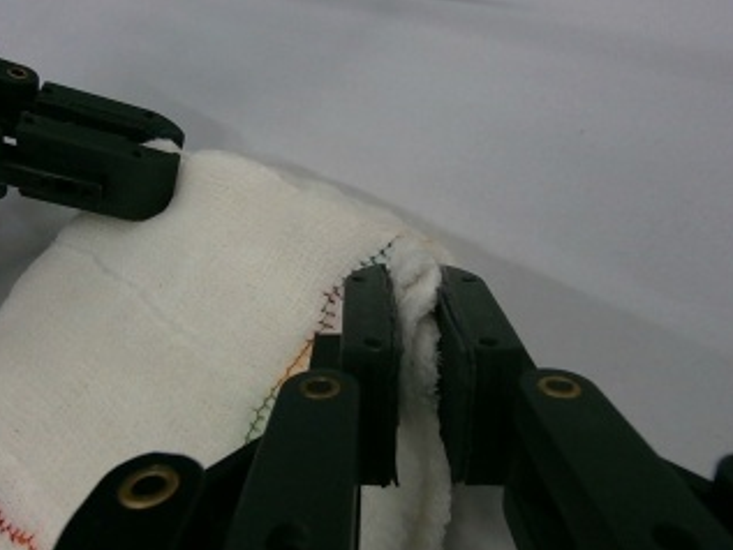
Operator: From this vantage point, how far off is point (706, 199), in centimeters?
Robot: about 11.3 cm
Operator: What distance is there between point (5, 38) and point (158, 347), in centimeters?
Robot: about 27.6 cm
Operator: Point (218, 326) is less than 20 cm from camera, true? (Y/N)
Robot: Y
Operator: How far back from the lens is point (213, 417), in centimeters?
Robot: about 9.5 cm
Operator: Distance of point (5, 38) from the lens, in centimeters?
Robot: about 27.8 cm
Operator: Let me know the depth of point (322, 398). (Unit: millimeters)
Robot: about 65 mm
